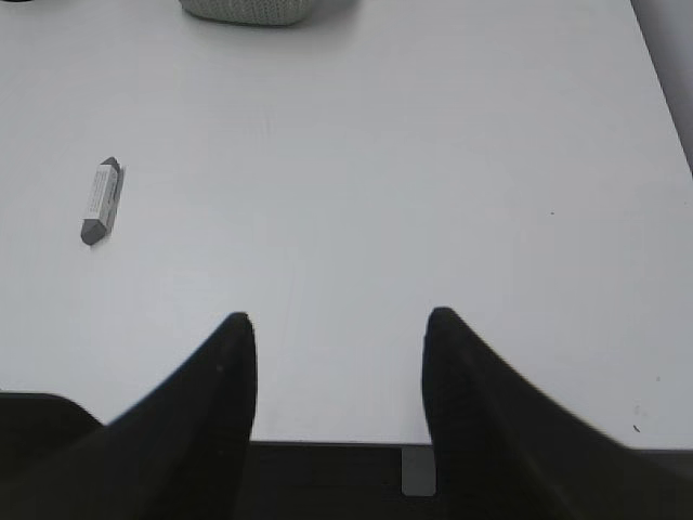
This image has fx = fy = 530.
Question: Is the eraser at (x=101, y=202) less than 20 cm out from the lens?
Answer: No.

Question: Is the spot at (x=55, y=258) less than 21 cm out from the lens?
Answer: No.

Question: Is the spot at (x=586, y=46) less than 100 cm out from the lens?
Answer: Yes.

